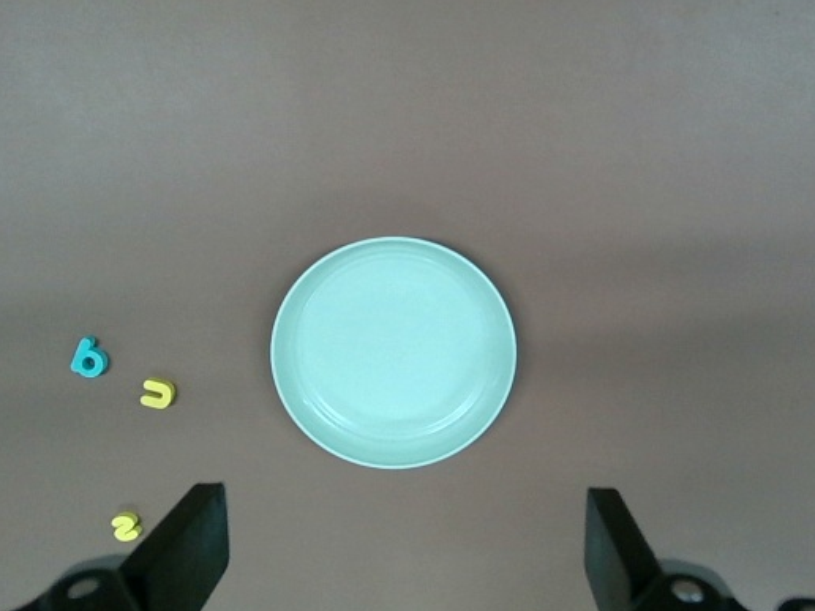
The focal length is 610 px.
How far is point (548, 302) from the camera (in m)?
0.52
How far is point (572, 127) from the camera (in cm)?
48.8
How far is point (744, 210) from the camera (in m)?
0.51
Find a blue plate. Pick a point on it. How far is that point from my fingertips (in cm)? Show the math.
Where the fingertips would meet: pixel (412, 501), depth: about 16.4 cm
Blue plate: pixel (394, 343), depth: about 51.6 cm
Forward = object depth - fingertip depth = 51.6 - 16.4 = 35.2 cm
Right of the fingertips: about -3.8 cm
Down from the fingertips: about -0.5 cm
Total distance = sqrt(forward^2 + right^2 + down^2) = sqrt(35.2^2 + (-3.8)^2 + (-0.5)^2) = 35.4 cm
